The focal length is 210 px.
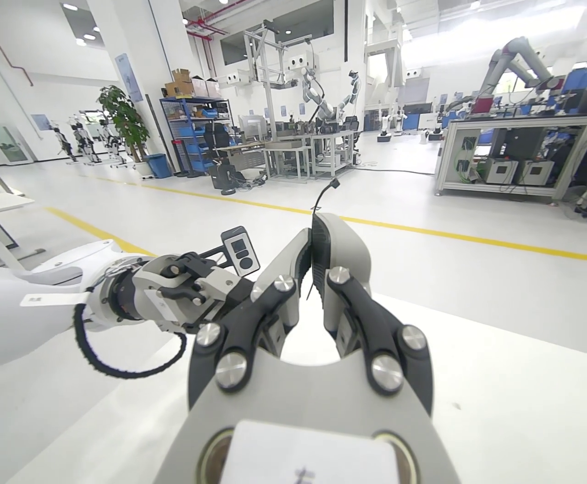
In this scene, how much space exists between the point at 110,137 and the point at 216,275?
24.418 ft

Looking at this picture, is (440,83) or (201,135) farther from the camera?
(440,83)

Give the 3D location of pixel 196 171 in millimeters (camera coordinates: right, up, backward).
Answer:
(-2742, 1307, -4837)

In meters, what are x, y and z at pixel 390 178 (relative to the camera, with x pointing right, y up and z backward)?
(1.445, 0.874, -3.700)

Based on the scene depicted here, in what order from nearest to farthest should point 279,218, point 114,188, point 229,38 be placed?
1. point 279,218
2. point 114,188
3. point 229,38

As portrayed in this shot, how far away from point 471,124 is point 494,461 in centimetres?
309.5

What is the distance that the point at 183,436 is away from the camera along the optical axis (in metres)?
0.046

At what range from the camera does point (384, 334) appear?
67 millimetres

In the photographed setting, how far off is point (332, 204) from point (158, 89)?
4436 mm

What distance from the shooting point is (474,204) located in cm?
247.7

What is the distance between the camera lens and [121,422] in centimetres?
31.5

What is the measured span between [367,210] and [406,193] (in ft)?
2.775

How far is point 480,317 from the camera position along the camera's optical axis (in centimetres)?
118.0

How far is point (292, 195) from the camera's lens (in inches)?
129.90

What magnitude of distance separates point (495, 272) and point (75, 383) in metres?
2.479

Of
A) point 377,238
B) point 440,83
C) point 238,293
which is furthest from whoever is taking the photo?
point 440,83

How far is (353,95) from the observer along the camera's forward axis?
403.2 centimetres

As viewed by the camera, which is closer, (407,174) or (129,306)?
(129,306)

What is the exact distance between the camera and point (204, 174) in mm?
4862

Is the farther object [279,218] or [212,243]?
[279,218]

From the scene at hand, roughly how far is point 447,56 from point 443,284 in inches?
248.13

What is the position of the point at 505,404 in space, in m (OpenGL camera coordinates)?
(0.294, -0.271, -0.308)

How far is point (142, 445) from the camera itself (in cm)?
29.0
